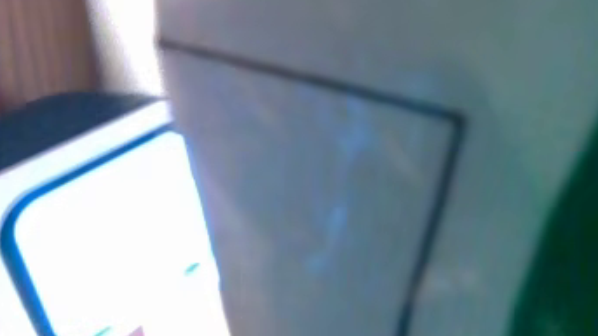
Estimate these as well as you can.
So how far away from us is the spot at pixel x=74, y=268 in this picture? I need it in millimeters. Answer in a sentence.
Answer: The spot at pixel x=74, y=268 sits 216 millimeters from the camera.
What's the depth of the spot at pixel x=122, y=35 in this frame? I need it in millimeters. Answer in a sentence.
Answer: In camera coordinates, the spot at pixel x=122, y=35 has a depth of 304 millimeters.
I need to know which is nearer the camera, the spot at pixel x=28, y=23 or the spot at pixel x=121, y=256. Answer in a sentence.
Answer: Weighing the spot at pixel x=28, y=23 against the spot at pixel x=121, y=256 for camera distance, the nearer is the spot at pixel x=121, y=256.
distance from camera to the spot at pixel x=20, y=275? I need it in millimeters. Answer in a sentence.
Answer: The spot at pixel x=20, y=275 has a depth from the camera of 202 millimeters.
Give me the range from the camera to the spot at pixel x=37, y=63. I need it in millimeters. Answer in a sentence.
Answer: The camera is separated from the spot at pixel x=37, y=63 by 275 millimeters.
